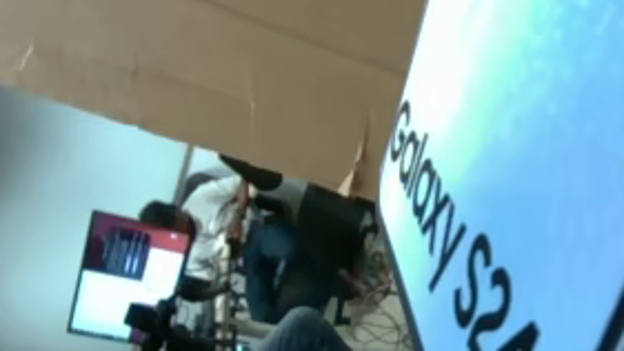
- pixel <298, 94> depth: 86 centimetres
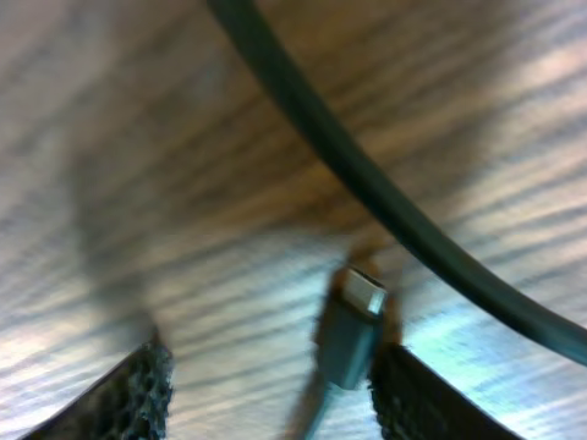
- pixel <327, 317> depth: 9 centimetres
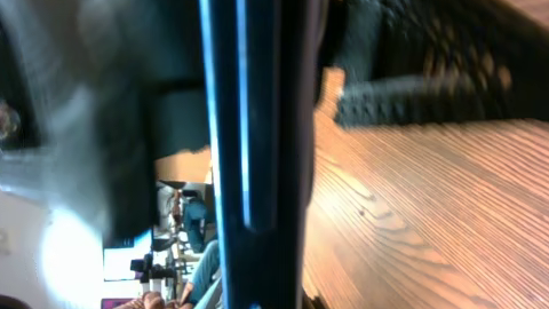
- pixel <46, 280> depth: 330 centimetres
